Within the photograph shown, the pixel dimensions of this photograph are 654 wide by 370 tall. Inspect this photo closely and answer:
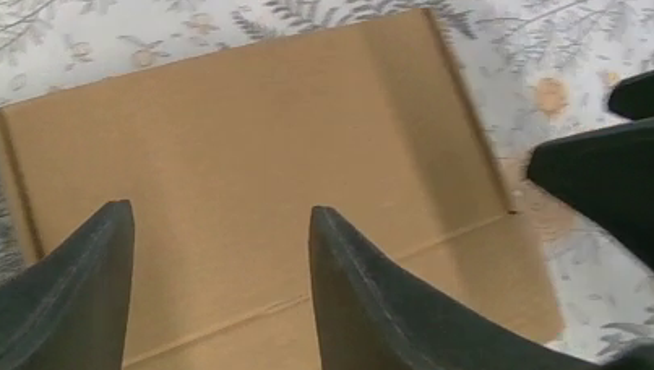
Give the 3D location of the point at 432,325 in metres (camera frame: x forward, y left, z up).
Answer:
(0.089, -0.012, -0.017)

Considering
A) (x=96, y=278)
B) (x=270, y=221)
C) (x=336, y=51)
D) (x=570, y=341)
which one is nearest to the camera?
(x=96, y=278)

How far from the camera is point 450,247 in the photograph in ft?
0.889

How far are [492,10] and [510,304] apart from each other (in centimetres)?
17.0

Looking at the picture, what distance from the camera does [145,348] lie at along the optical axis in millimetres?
219

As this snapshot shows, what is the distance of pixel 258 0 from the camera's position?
1.060 ft

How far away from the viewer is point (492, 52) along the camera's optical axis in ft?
1.213

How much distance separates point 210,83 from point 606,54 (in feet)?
0.815

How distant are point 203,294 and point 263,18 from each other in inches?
5.78

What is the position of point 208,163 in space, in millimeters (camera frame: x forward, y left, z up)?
(241, 42, 8)

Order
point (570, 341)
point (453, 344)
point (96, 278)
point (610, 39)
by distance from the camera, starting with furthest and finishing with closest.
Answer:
point (610, 39) → point (570, 341) → point (96, 278) → point (453, 344)

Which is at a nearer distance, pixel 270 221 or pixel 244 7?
pixel 270 221

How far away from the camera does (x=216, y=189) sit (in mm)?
240

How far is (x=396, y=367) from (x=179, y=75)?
0.186m

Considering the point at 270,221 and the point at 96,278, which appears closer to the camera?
the point at 96,278

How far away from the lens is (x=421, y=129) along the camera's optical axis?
0.912 ft

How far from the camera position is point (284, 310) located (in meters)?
0.239

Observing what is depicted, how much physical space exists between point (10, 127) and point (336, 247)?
14.6cm

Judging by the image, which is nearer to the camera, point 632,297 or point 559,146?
point 559,146

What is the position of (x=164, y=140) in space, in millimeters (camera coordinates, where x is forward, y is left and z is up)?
(237, 57, 16)

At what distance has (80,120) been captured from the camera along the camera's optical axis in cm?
22.7

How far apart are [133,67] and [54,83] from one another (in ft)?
0.114

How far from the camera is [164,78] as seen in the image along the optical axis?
24.3 centimetres
